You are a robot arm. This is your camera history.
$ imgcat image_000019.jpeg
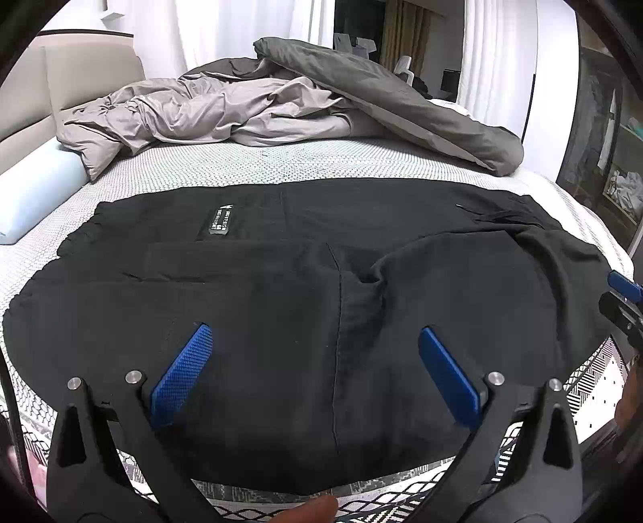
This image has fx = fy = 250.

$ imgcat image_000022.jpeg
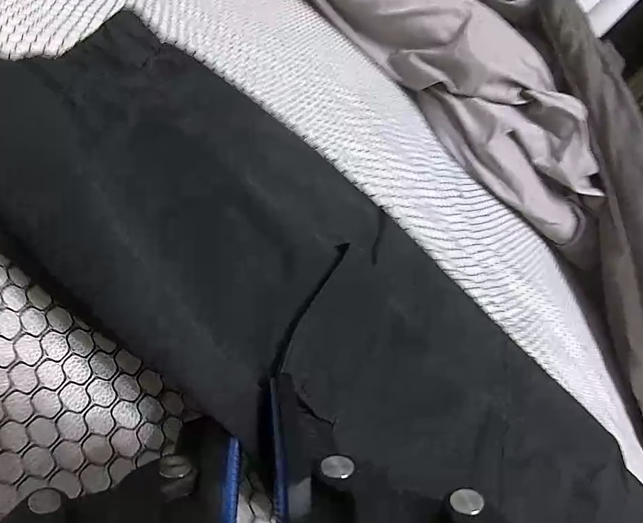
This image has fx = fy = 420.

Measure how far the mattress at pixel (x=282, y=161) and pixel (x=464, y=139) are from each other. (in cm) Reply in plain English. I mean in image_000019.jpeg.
The distance is about 52.1 cm.
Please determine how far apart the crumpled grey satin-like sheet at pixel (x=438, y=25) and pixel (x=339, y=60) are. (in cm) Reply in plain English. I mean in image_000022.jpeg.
15.5 cm
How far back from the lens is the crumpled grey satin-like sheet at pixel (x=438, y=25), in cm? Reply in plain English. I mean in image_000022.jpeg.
Somewhere near 48.4 cm.
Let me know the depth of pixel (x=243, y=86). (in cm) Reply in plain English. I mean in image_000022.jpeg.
Its depth is about 30.1 cm.
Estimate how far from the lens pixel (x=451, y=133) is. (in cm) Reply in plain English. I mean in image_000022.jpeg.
I'd estimate 53.3 cm.
